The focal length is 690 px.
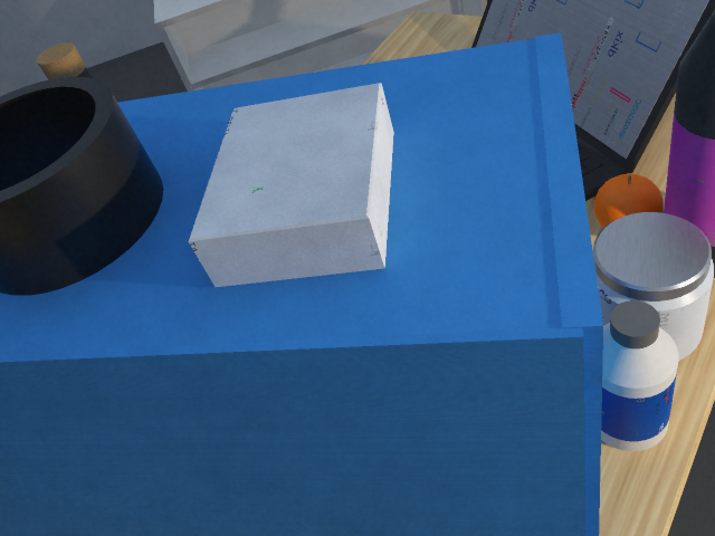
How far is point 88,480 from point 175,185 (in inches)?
6.16

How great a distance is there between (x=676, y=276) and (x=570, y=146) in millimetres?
268

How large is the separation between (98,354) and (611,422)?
0.38 metres

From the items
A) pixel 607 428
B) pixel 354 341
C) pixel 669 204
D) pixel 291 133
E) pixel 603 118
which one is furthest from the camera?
pixel 603 118

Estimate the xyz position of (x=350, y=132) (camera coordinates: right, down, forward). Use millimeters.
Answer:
(-3, -53, 269)

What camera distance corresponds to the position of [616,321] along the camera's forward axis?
1.466 ft

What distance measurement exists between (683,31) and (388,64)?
42.1cm

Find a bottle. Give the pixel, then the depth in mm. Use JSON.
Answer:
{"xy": [637, 377], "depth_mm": 451}

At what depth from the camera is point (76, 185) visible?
269 mm

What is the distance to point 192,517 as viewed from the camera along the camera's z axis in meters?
0.37

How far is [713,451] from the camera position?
4.321 ft

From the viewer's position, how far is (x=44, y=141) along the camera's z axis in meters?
0.33

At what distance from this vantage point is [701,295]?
49.9 centimetres

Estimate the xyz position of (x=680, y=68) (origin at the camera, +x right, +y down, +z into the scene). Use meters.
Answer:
(0.237, -0.146, 0.503)

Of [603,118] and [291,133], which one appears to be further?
[603,118]

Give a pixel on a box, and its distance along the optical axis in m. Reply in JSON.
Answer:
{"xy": [298, 190], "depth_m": 0.252}

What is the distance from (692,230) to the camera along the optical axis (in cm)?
51.6

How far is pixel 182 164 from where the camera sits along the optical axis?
1.091ft

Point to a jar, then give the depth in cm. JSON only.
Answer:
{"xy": [657, 271], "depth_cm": 49.8}
